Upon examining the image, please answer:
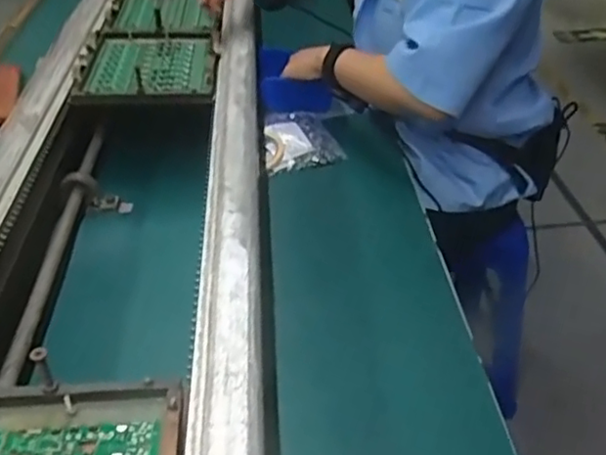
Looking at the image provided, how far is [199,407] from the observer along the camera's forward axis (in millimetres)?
438

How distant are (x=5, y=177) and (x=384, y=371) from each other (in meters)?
0.425

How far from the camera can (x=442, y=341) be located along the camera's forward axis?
2.053 feet

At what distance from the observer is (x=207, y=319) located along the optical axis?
502mm

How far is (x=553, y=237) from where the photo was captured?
170.1 cm

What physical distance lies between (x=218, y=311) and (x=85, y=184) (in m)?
0.359

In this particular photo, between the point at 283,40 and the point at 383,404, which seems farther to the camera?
the point at 283,40

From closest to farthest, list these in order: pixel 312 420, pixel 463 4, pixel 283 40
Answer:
pixel 312 420 → pixel 463 4 → pixel 283 40

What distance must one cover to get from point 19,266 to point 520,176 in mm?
715

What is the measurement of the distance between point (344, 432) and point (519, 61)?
0.553m

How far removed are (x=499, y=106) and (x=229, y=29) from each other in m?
0.424

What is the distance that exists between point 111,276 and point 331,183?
303 mm

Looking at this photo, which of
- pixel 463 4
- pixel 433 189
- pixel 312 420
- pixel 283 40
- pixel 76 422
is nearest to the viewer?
pixel 76 422

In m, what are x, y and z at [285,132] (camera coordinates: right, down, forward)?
(-0.025, -0.139, 0.939)

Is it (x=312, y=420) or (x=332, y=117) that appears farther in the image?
(x=332, y=117)

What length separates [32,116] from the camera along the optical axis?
760 millimetres

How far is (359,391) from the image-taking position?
581 mm

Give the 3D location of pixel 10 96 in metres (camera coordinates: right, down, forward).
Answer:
(-0.418, -0.187, 0.926)

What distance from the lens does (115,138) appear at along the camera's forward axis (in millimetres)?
830

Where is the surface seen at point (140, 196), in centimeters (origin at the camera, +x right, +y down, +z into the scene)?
(-20.7, -4.0, 82.0)

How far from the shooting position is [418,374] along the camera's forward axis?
0.594 m

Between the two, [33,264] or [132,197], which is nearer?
[33,264]

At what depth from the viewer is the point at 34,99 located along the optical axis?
79.1 centimetres
